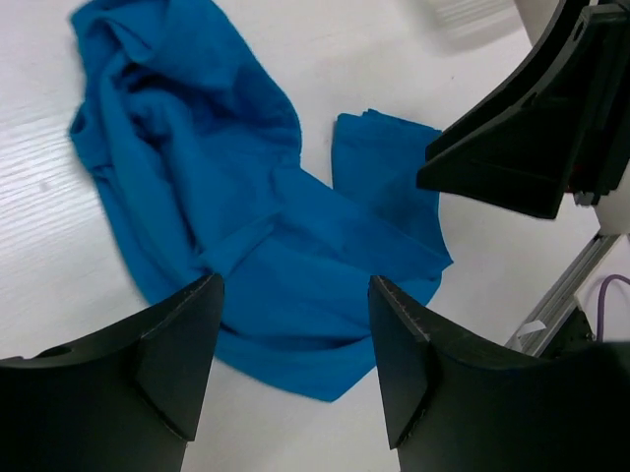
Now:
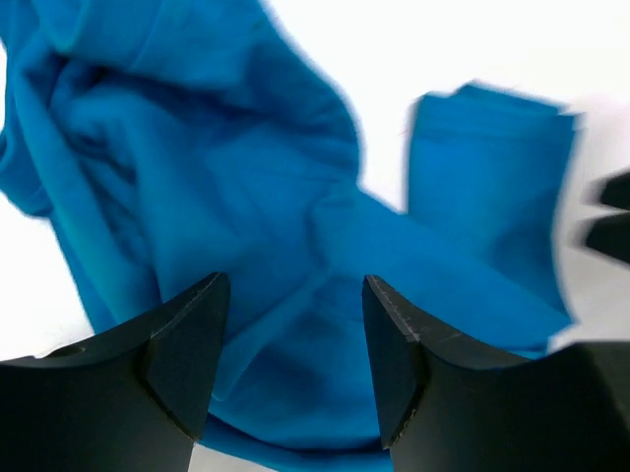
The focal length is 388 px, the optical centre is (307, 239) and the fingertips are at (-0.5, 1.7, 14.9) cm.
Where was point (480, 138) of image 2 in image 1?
[381, 143]
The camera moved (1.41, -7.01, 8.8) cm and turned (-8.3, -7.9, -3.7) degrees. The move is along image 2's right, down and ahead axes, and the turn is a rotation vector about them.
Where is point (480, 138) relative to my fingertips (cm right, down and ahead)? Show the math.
Same point in image 1: (381, 143)
Lens distortion: small
Corrected for the turn = (381, 143) rotated by (8.3, 7.9, 3.7) degrees = (452, 83)
Disparity in y = 83 - 138 = -55 px
Pixels from centre = 83 - 239 = -156 px
Depth = (focal length · move down - pixels from centre · move ahead) / disparity = (388 · (-7.01) - (-156) · 8.8) / (-55) = (-2719.88 - (-1372.8)) / (-55) = -1347.08 / (-55) = 24.5 cm
Right of the camera ≈ 11.1 cm
Down from the camera ≈ -6.5 cm
Offset = (right, down, depth) - fingertips = (11.1, -6.5, 24.5) - (-0.5, 1.7, 14.9) = (11.6, -8.2, 9.6) cm
If I closed now, would that point be between the fingertips? no
